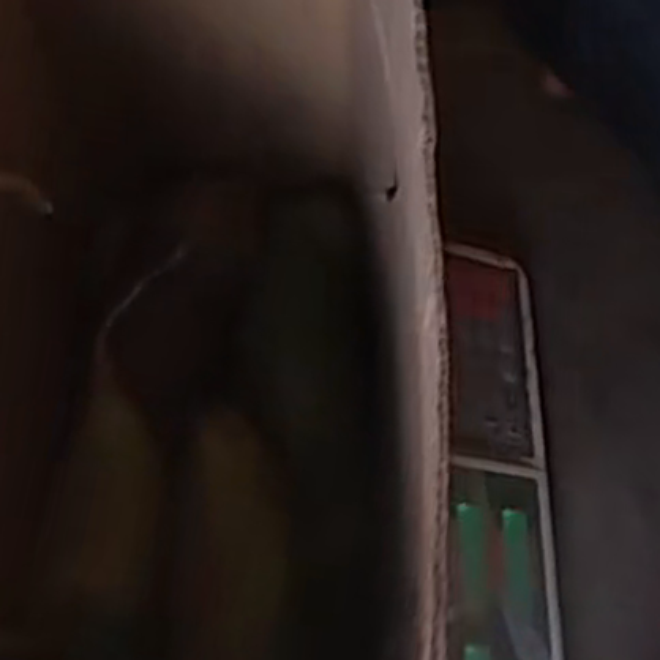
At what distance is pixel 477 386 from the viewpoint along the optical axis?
642mm

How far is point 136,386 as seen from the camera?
1.651 ft

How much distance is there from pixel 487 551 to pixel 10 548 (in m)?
0.276

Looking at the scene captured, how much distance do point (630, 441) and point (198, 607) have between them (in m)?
0.320

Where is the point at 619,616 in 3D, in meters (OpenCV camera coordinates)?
(0.162, 0.159, 0.635)

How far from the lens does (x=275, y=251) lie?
1.836ft

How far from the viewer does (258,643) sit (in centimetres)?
45.2

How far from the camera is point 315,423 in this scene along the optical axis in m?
0.512

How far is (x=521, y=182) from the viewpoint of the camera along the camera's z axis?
0.673m

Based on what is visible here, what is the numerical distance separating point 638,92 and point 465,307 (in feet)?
0.858

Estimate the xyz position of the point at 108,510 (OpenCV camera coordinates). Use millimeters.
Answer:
(-84, 68, 447)

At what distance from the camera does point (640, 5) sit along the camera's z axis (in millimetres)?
382

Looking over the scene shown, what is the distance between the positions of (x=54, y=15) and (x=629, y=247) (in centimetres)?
38.1

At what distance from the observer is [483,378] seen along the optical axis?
0.645 meters

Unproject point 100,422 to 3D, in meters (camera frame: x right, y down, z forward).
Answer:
(-0.092, 0.037, 0.473)

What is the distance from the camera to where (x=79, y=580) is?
1.397ft

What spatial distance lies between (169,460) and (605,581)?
0.288 m

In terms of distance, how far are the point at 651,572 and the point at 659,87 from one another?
0.337 metres
